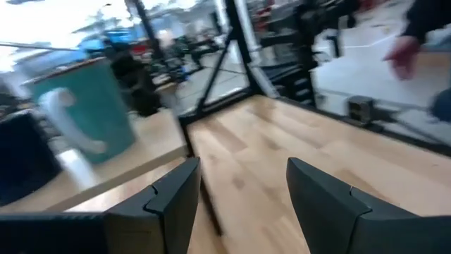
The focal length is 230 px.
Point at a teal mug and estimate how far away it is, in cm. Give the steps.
Position in the image: (75, 94)
Edge pixels: (66, 68), (104, 161)
Size in the image = sqrt((104 - 66)**2 + (161 - 68)**2) = 100 px
Actual size ~ 11.9 cm
Distance from the camera = focal length * actual size / size in the image = 230 * 11.9 / 100 = 27.4 cm
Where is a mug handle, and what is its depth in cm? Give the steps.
Position in the image: (57, 99)
Edge pixels: (50, 91), (94, 152)
Size in the image = sqrt((94 - 50)**2 + (152 - 91)**2) = 75 px
Actual size ~ 8.2 cm
Distance from the camera = focal length * actual size / size in the image = 230 * 8.2 / 75 = 25.1 cm
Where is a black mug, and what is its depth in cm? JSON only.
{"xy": [30, 166], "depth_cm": 27.5}
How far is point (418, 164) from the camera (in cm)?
31.3
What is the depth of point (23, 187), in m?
0.271
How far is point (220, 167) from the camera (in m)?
0.463
